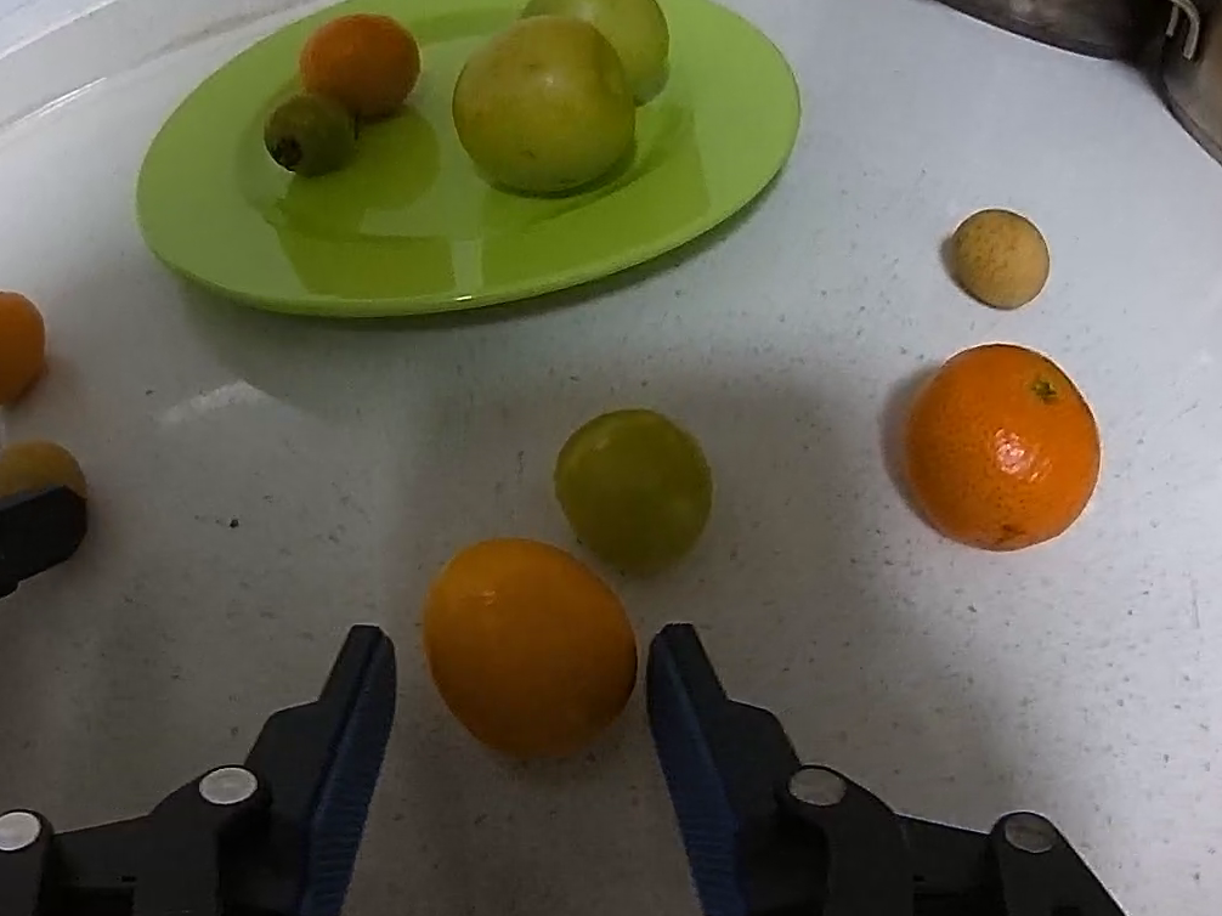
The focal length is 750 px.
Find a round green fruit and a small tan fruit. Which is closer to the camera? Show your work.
Round green fruit: at (633, 488), depth ≈ 12.9 cm
Small tan fruit: at (1001, 258), depth ≈ 16.0 cm
Comparison: 12.9 < 16.0
Closer: round green fruit
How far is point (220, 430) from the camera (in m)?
0.177
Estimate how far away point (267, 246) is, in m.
0.195
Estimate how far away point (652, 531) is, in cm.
12.9
